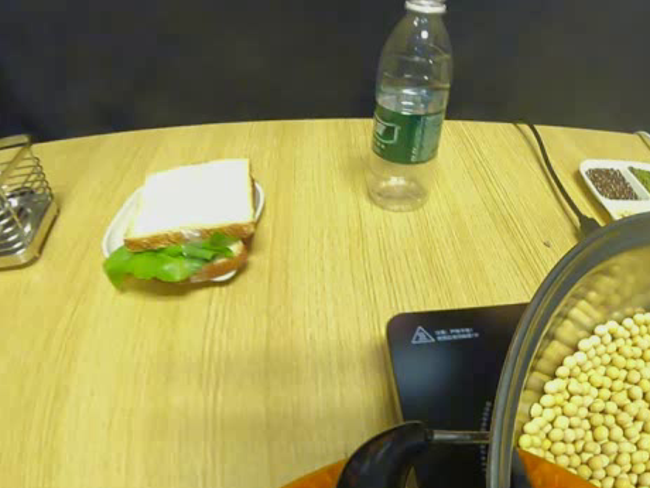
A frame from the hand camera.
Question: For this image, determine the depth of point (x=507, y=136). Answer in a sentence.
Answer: By my estimate, point (x=507, y=136) is 519 millimetres from the camera.

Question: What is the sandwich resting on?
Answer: A white plate

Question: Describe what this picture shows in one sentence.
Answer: A wooden table holds a sandwich on a white plate, a plastic bottle, a wire rack, a black cooktop, a divided dish and a pot of pale yellow beans.

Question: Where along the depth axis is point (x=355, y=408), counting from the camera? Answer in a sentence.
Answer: Point (x=355, y=408) is at a depth of 258 millimetres.

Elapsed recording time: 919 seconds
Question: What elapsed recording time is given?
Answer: 919 seconds

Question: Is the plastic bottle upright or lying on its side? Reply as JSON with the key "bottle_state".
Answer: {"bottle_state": "upright"}

